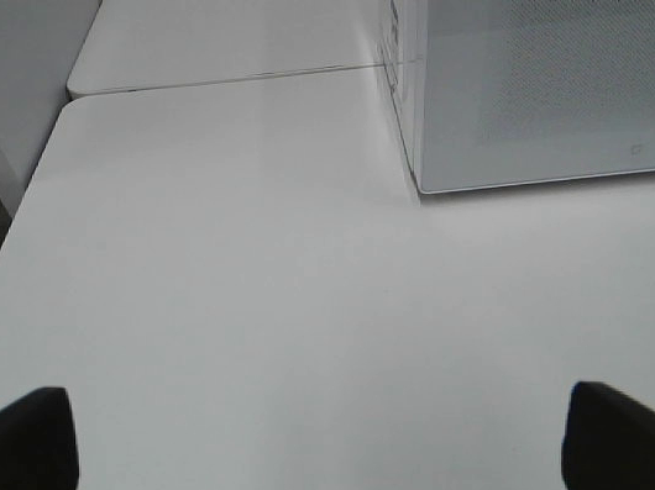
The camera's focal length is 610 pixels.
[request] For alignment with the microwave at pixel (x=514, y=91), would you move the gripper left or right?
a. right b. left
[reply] a
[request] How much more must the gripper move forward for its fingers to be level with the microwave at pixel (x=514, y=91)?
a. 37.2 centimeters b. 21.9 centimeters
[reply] a
